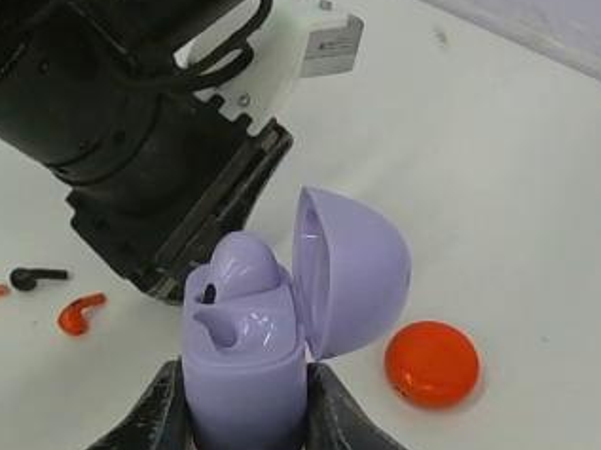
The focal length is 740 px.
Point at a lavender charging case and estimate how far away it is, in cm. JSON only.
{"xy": [254, 319], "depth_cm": 12.3}
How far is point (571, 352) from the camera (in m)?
0.41
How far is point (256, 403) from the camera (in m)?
0.12
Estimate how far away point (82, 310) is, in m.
0.42
